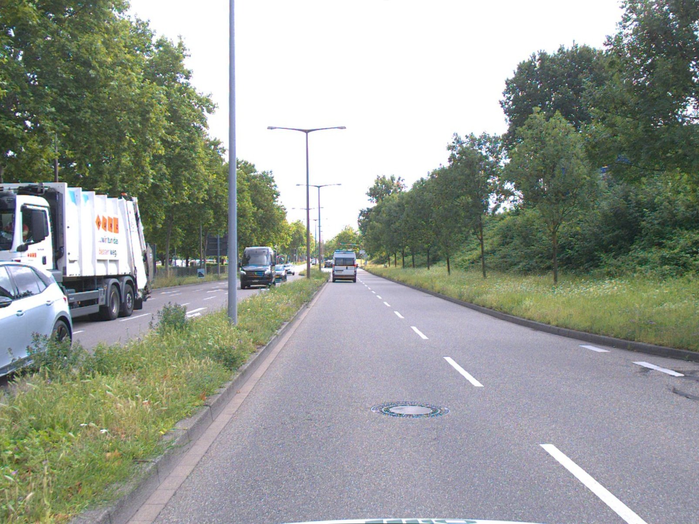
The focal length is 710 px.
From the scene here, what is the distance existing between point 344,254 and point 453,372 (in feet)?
164

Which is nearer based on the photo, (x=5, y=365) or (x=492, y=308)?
(x=5, y=365)

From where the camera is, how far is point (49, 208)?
17316 mm

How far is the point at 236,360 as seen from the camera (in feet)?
30.5

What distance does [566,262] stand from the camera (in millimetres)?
37394

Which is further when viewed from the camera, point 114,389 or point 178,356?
point 178,356

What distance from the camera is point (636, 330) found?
46.5ft

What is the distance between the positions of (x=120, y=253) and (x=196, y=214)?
4327 cm

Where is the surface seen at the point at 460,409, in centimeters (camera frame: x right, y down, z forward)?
(122, 155, 769)

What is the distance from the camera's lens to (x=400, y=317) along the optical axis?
20798mm

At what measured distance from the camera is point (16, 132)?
26428 millimetres

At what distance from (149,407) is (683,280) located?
19745 mm

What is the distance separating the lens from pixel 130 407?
6.11 metres

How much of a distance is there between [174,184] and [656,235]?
26936 mm

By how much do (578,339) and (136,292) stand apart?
1399 centimetres

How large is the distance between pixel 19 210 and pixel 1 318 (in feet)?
28.8

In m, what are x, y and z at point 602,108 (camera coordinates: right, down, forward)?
(6.08, -3.52, 16.67)

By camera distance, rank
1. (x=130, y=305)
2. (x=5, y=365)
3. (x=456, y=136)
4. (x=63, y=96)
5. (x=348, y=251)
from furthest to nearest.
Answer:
1. (x=348, y=251)
2. (x=456, y=136)
3. (x=63, y=96)
4. (x=130, y=305)
5. (x=5, y=365)

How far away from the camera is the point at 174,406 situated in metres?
6.74

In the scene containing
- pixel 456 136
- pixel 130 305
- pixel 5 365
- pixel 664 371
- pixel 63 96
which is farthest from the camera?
pixel 456 136

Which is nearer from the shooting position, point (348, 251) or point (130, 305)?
point (130, 305)

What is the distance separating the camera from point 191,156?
43.4 meters

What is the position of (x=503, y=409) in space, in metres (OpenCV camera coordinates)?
(1.67, 1.53, 7.60)
